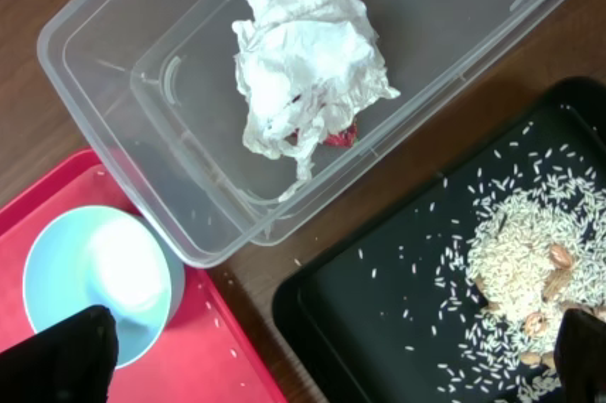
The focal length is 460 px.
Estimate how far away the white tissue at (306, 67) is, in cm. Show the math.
Actual size ~ 10.0 cm
Edge pixels: (241, 93), (375, 42)
Apparent size = sqrt((375 - 241)**2 + (93 - 42)**2) = 143 px
Distance from the camera = focal length * actual size / apparent size = 460 * 10.0 / 143 = 32.2 cm
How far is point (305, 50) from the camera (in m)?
0.31
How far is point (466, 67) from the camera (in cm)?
25.0
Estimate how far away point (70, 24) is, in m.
0.28
